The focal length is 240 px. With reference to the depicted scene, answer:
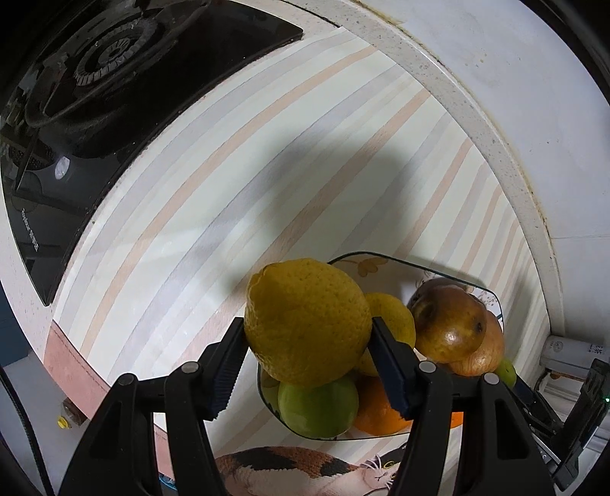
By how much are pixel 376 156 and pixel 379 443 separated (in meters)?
0.303

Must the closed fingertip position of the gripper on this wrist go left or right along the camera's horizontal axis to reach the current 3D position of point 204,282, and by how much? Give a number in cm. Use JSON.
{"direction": "left", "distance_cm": 7.5}

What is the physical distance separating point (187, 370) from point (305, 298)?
0.171 ft

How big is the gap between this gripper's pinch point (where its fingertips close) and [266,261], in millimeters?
60

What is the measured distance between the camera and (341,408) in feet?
0.398

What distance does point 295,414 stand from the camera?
0.121 meters

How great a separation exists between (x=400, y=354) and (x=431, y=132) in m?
0.240

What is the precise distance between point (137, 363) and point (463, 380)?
0.735 feet

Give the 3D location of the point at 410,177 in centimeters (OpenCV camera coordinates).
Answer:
(9.8, -7.8, 19.8)

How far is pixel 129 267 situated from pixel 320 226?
15.8 cm

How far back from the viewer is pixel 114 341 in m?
0.142

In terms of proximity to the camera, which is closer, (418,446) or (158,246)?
(418,446)

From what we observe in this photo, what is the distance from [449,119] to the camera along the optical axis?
21.2 cm

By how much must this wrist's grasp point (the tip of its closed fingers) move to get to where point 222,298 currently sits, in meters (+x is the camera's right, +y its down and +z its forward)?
(-0.063, -0.006, 0.034)

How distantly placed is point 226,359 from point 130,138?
0.199 m

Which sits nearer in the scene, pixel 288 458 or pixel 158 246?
pixel 158 246

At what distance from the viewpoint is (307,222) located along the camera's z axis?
17.8 cm

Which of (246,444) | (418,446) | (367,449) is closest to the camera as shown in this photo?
(418,446)

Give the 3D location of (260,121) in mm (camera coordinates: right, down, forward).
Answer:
(-39, -114, 168)

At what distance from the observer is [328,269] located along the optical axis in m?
0.099

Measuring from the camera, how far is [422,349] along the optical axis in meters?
0.151

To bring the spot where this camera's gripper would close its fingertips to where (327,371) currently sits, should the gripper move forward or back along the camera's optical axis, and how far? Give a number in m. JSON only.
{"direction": "back", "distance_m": 0.044}

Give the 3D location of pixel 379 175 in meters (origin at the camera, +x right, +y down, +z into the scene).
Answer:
(0.064, -0.074, 0.191)

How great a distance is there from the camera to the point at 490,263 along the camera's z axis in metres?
0.226

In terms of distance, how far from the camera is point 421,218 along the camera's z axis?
20.0 centimetres

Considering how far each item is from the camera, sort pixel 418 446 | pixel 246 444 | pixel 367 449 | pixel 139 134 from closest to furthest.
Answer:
pixel 418 446, pixel 139 134, pixel 246 444, pixel 367 449

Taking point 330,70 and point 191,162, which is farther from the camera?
point 330,70
